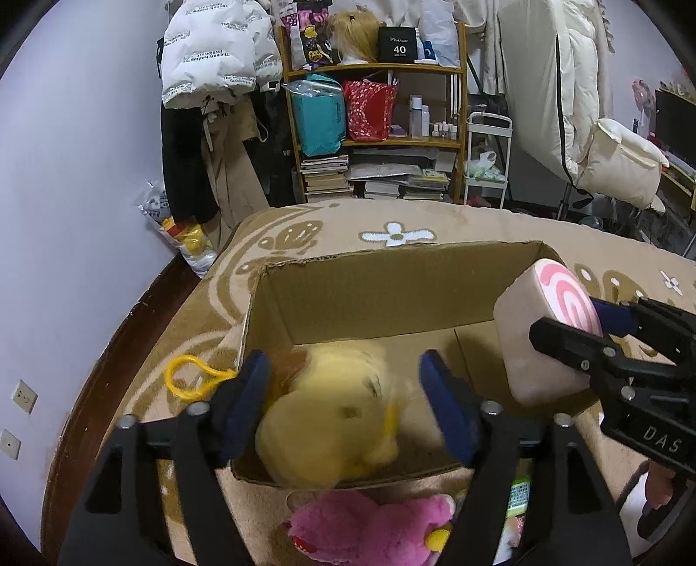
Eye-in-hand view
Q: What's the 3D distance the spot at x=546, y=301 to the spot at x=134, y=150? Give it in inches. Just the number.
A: 48.6
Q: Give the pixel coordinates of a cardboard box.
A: x=393, y=278
